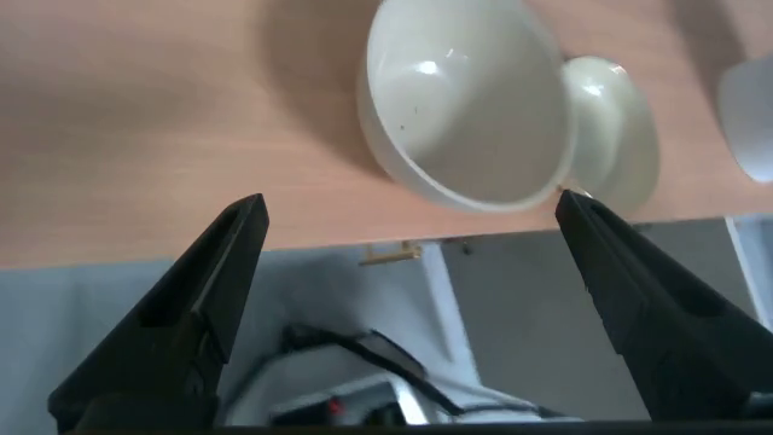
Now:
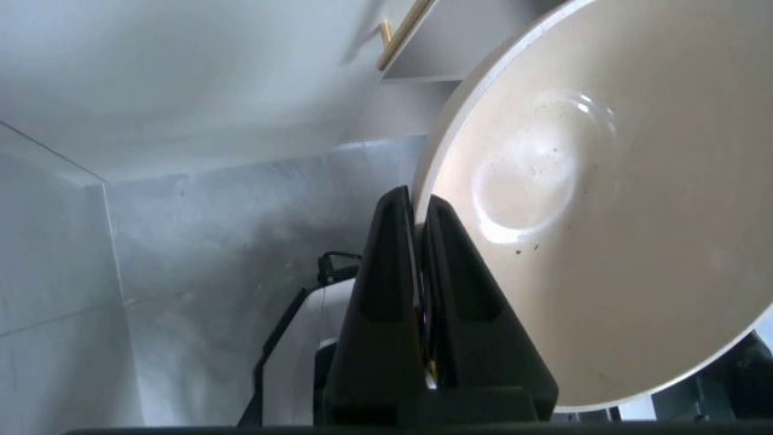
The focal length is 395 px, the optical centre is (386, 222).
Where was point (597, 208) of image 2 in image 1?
out of view
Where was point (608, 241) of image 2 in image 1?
out of view
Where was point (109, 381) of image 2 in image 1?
out of view
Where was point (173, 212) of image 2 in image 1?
hidden
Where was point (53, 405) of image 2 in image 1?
out of view
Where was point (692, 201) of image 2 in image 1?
out of view
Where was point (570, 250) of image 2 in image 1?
out of view
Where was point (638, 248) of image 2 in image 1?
out of view
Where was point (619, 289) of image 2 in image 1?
out of view
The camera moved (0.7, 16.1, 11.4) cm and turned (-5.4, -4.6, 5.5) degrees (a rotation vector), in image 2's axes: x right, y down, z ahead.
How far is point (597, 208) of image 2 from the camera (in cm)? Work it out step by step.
Match in image 1: out of view, so can't triangulate
Depth ≈ 16.3 cm
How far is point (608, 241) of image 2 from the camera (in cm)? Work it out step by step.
Match in image 1: out of view, so can't triangulate
Depth ≈ 16.2 cm
